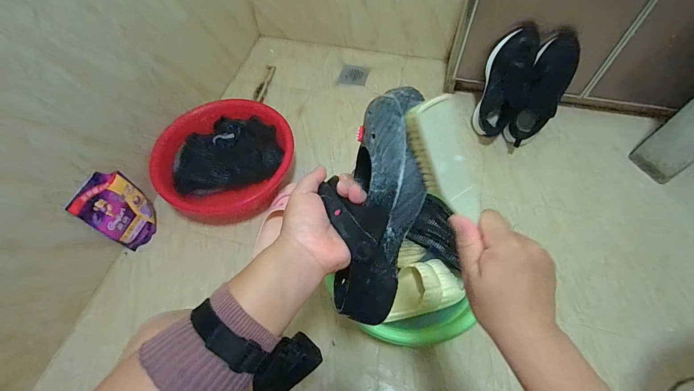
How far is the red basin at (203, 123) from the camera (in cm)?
94.9
